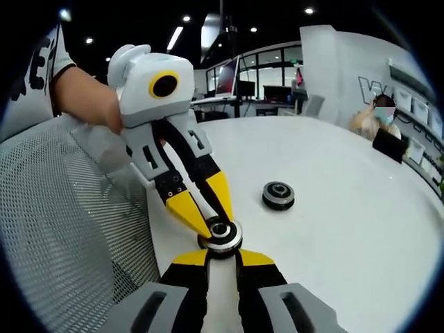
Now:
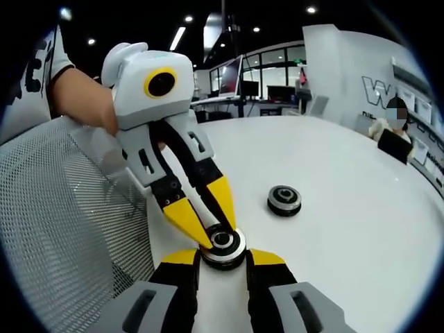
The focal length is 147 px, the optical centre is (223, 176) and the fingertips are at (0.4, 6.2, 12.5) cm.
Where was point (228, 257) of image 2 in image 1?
[225, 246]
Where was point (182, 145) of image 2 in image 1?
[182, 142]
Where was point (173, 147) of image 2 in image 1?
[173, 144]
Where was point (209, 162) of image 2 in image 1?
[208, 158]
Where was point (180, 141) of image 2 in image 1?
[181, 138]
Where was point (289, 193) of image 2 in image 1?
[283, 189]
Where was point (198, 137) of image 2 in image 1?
[197, 135]
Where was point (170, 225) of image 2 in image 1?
[171, 218]
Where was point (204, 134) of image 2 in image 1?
[203, 132]
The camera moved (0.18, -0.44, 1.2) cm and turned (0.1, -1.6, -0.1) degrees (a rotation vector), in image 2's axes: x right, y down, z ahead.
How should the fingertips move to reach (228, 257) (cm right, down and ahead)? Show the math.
Same point in image 1: (225, 246)
Lens distortion: too large to triangulate
Depth by eye ≈ 10.6 cm
Right of the camera ≈ 0.4 cm
Down from the camera ≈ 6.5 cm
Offset = (right, down, depth) − fingertips = (0.4, 6.5, 10.6) − (0.4, 6.2, 12.5) = (0.0, 0.3, -1.9) cm
Between the fingers? yes
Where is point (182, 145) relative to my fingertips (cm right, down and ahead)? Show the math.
Same point in image 1: (182, 142)
Lens distortion: small
Without the rotation = (182, 142) rotated by (-0.1, 1.6, 0.1) degrees = (186, 142)
Disparity in x = 186 − 182 = 4 px, too small to triangulate
Depth by eye ≈ 13.4 cm
Right of the camera ≈ -4.0 cm
Down from the camera ≈ -3.0 cm
Offset = (right, down, depth) − fingertips = (-4.0, -3.0, 13.4) − (0.4, 6.2, 12.5) = (-4.4, -9.2, 0.9) cm
Between the fingers? no
